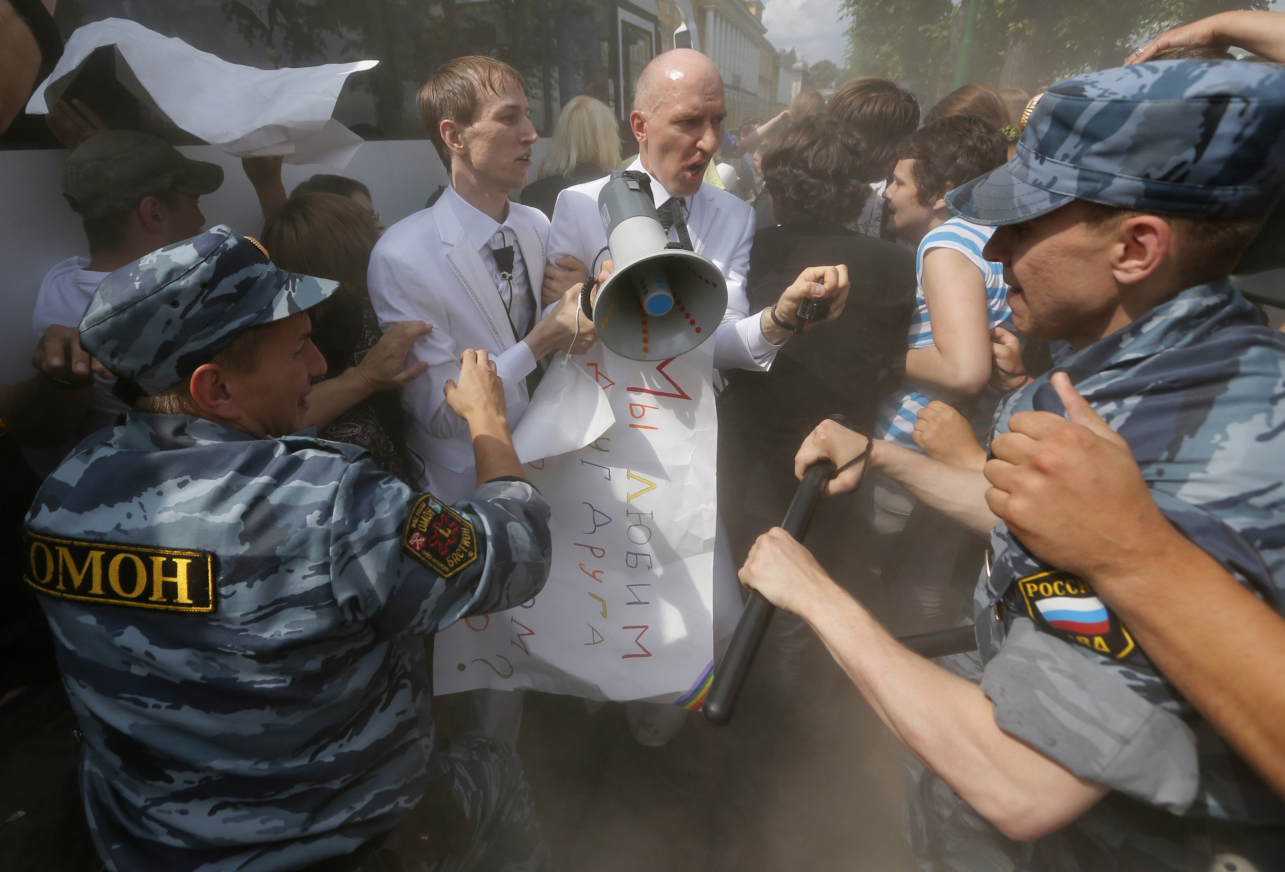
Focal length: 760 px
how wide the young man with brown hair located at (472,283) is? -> about 0.38 m
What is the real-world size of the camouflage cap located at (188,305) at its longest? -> about 0.29 m
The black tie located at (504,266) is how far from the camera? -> about 1.43 m
